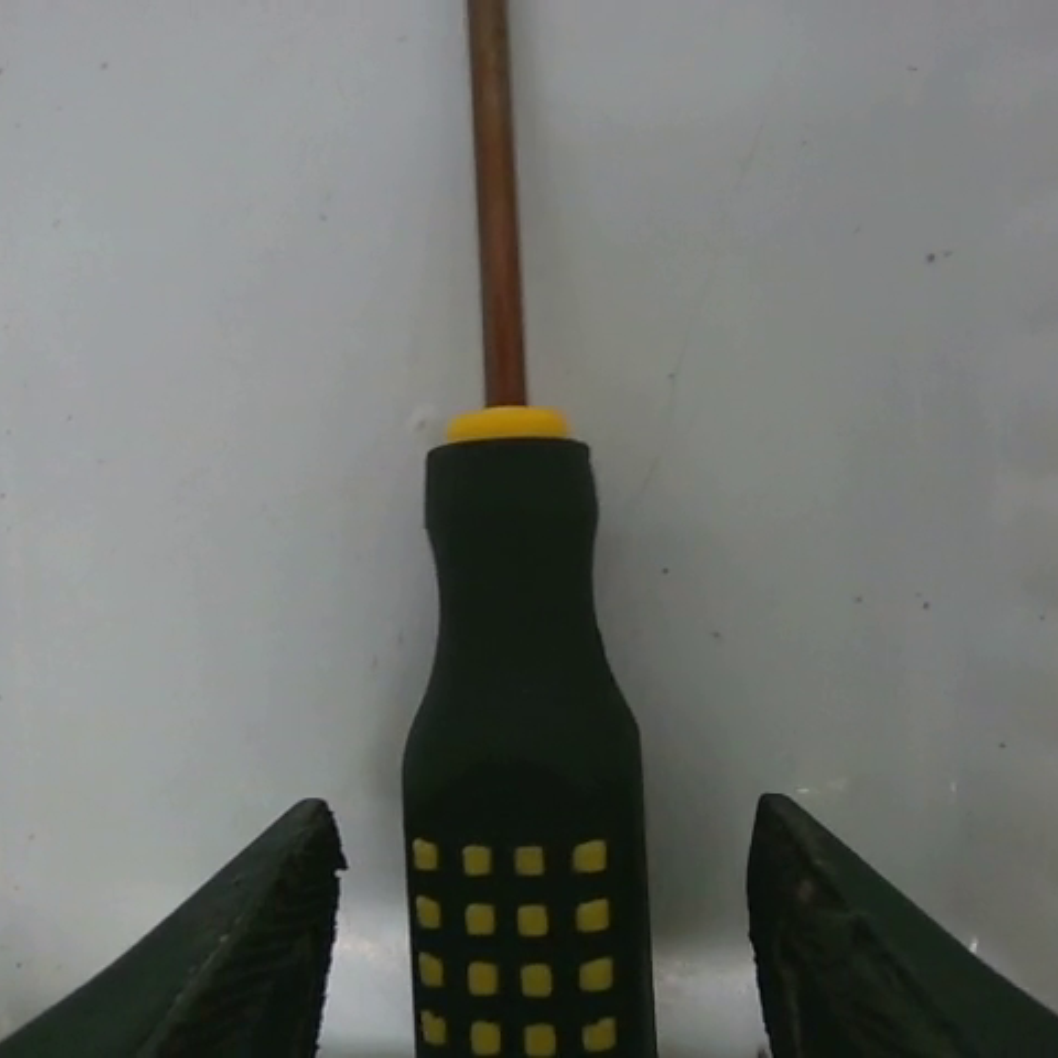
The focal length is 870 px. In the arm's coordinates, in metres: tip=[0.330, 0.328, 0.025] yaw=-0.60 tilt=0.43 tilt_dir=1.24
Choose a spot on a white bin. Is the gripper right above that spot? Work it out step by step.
White bin: pixel (122, 397)
Where the gripper would land: (544, 845)
Error right in the picture ≈ -0.056 m
Error up in the picture ≈ 0.052 m
Picture right, in the arm's axes = (cos(yaw), sin(yaw)) = (cos(-0.60), sin(-0.60)) = (0.825, -0.565)
Picture up, in the arm's axes = (-sin(yaw), cos(yaw)) = (0.565, 0.825)
Move = error right × picture right + error up × picture up = -0.056 × (0.825, -0.565) + 0.052 × (0.565, 0.825) = (-0.017, 0.075) m
New position = tip + move = (0.330, 0.328) + (-0.017, 0.075) = (0.313, 0.403) m
Distance to move = √((-0.017)² + 0.075²) = 0.077 m
Lined up (within 0.02 m)? 0.077 ≥ 0.02, so no
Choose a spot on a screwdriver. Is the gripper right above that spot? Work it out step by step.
Screwdriver: pixel (523, 662)
Where the gripper would land: (544, 845)
Error right in the picture ≈ -0.002 m
Error up in the picture ≈ 0.022 m
Picture right, in the arm's axes = (cos(yaw), sin(yaw)) = (cos(-0.60), sin(-0.60)) = (0.825, -0.565)
Picture up, in the arm's axes = (-sin(yaw), cos(yaw)) = (0.565, 0.825)
Move = error right × picture right + error up × picture up = -0.002 × (0.825, -0.565) + 0.022 × (0.565, 0.825) = (0.011, 0.019) m
New position = tip + move = (0.330, 0.328) + (0.011, 0.019) = (0.341, 0.347) m
Distance to move = √(0.011² + 0.019²) = 0.022 m
Lined up (within 0.02 m)? 0.022 ≥ 0.02, so no
